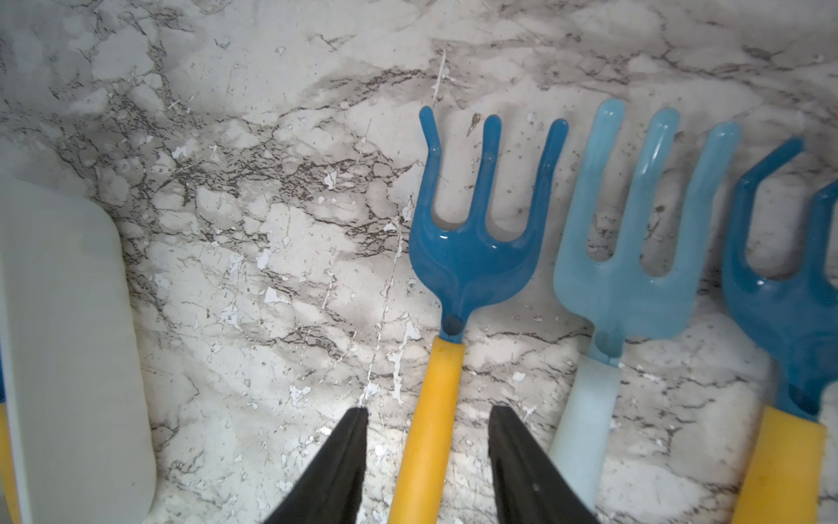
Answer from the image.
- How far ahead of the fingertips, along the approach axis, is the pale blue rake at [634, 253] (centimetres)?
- Close to 7 centimetres.
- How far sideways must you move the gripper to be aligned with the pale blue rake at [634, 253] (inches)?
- Just about 4 inches to the right.
